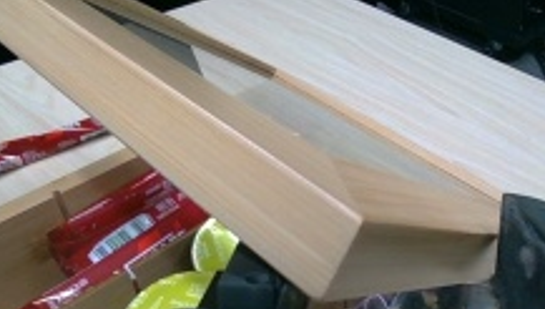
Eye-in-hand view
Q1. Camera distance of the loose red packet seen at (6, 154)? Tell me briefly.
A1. Along the camera's viewing axis, the loose red packet seen at (6, 154) is 16.9 inches out.

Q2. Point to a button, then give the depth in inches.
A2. I can't find the button in this picture.

